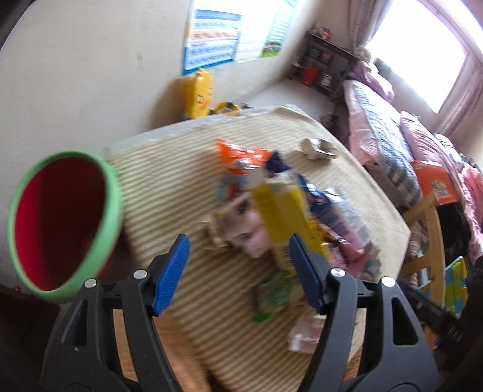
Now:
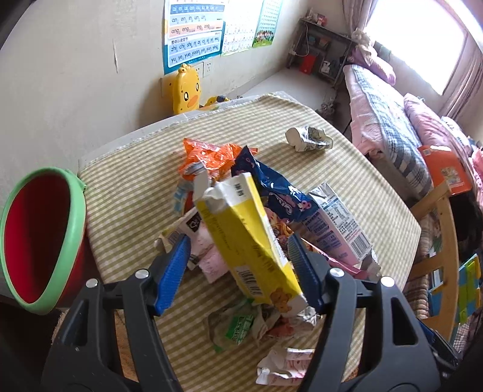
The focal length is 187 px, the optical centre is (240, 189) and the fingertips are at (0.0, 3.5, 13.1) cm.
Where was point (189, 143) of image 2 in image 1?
[221, 143]
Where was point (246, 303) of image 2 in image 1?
[281, 276]
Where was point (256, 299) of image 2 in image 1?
[291, 271]
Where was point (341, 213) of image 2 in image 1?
[349, 208]
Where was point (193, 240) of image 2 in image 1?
[239, 223]
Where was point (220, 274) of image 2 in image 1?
[263, 250]
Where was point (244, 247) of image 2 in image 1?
[290, 225]
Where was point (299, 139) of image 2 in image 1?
[311, 148]
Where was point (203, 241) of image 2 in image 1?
[250, 223]
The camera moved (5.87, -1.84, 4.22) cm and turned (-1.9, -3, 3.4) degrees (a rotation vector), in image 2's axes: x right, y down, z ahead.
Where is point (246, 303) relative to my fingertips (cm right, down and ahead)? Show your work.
In image 1: (281, 276)
Lens distortion: too large to triangulate
Depth by eye ~ 14.8 cm
Right of the camera ~ 0.6 cm
Down from the camera ~ 10.5 cm
From the fingertips = (right, down, depth) - fingertips = (0.6, 10.5, 14.8) - (0.0, 3.5, 13.1) = (0.6, 7.0, 1.7) cm
If I closed now, would that point be between the fingertips? no
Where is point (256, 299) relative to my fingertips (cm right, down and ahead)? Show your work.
In image 1: (291, 271)
Lens distortion: too large to triangulate
Depth by eye ~ 14.1 cm
Right of the camera ~ 1.4 cm
Down from the camera ~ 9.5 cm
From the fingertips = (right, down, depth) - fingertips = (1.4, 9.5, 14.1) - (0.0, 3.5, 13.1) = (1.4, 6.0, 1.0) cm
If I closed now, would that point be between the fingertips? no
